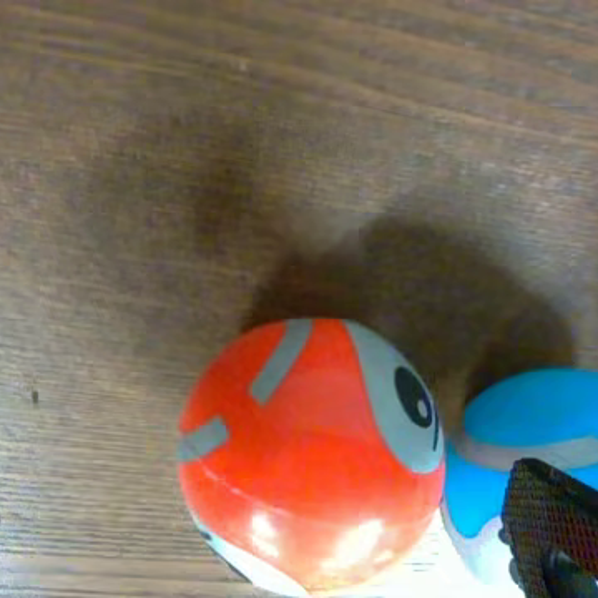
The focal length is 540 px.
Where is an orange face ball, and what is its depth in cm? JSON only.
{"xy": [313, 442], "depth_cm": 9.8}
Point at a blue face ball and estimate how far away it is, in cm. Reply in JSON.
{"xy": [572, 417], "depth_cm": 11.4}
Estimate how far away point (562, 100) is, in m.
0.131
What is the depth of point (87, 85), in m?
0.124
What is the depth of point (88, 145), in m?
0.128
